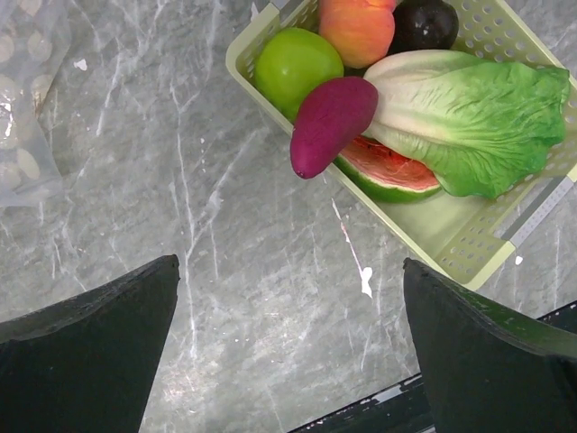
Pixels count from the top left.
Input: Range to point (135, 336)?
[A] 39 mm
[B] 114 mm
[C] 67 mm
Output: [B]
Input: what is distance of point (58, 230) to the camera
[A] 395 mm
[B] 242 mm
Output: [A]
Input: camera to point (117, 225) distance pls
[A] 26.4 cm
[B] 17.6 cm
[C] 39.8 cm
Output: [C]
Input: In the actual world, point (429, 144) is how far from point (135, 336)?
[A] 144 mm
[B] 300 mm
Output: [B]
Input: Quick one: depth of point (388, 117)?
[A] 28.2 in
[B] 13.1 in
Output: [B]
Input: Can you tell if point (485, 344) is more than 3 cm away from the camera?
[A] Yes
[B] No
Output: [A]
